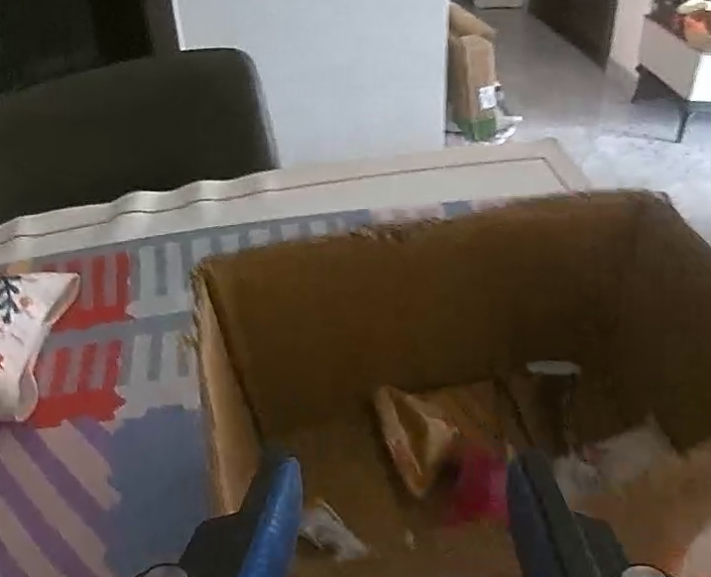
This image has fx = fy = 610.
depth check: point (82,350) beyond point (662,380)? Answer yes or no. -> yes
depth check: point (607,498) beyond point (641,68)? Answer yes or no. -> no
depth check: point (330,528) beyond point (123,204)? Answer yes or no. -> no
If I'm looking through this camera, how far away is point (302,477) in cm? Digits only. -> 33.6
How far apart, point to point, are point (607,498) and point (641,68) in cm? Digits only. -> 250.4
